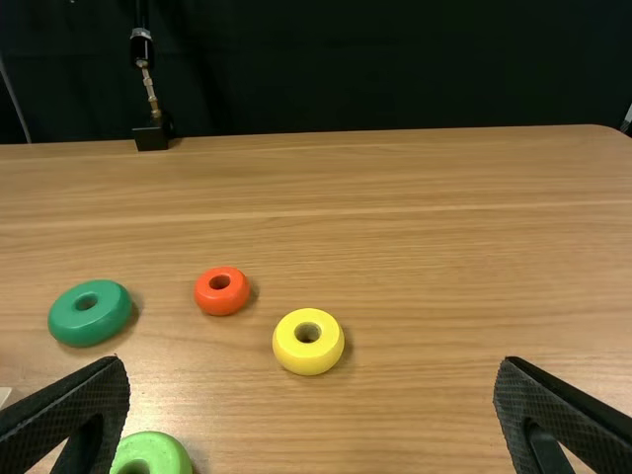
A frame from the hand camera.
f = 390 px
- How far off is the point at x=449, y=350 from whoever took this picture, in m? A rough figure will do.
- 0.27 meters
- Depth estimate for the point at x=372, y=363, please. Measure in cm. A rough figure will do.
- 26 centimeters
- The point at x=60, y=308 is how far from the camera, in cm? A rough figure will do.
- 29 centimeters
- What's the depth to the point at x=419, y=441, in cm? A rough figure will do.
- 22 centimeters
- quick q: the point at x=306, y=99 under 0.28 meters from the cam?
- no
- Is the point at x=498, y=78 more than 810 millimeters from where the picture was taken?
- no
